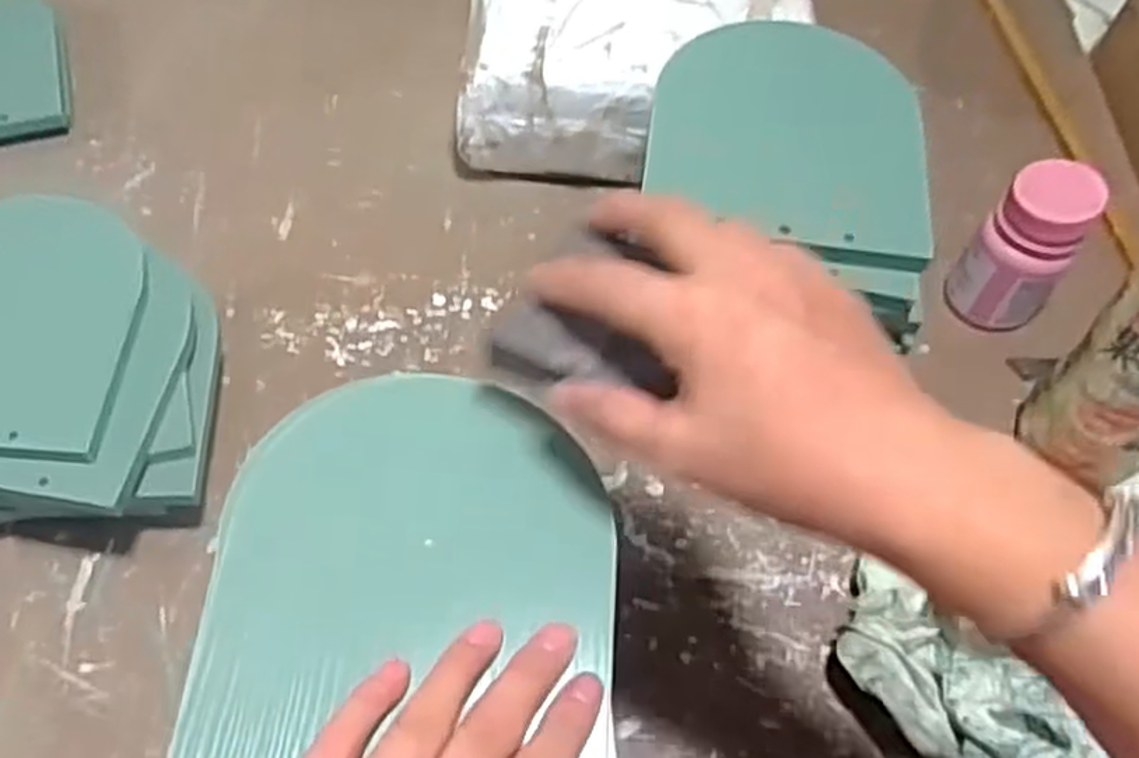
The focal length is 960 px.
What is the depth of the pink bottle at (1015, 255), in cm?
59.9
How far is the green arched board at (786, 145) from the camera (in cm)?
52.5
